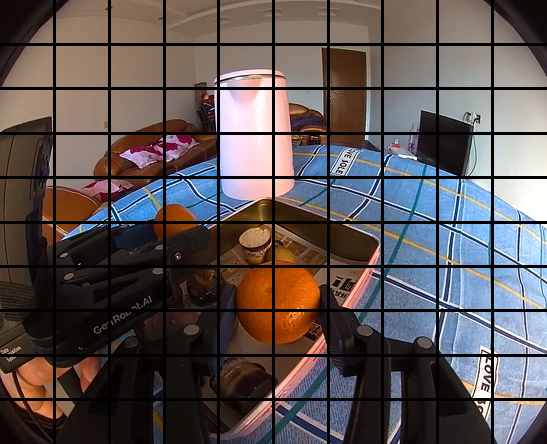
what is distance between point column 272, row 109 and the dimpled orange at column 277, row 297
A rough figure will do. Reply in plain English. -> A string stretched from point column 272, row 109 to the dimpled orange at column 277, row 297 would measure 0.28 meters.
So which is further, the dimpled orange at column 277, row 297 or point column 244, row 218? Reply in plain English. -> Between the dimpled orange at column 277, row 297 and point column 244, row 218, the one lying at greater depth is point column 244, row 218.
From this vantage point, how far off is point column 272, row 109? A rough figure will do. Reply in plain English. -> Along the camera's viewing axis, point column 272, row 109 is 0.28 meters out.
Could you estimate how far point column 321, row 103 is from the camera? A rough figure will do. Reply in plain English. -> In camera coordinates, point column 321, row 103 has a depth of 3.44 meters.
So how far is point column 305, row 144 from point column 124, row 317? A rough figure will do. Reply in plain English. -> Taking depth into account, point column 305, row 144 and point column 124, row 317 are 3.17 meters apart.
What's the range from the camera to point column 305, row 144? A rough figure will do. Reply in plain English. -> In camera coordinates, point column 305, row 144 has a depth of 2.88 meters.
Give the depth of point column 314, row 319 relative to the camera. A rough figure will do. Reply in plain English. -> The distance from the camera to point column 314, row 319 is 0.10 meters.
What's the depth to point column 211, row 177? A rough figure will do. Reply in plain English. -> From where the picture was taken, point column 211, row 177 is about 0.41 meters away.
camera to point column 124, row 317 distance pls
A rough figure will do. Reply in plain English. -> The image puts point column 124, row 317 at a depth of 0.07 meters.
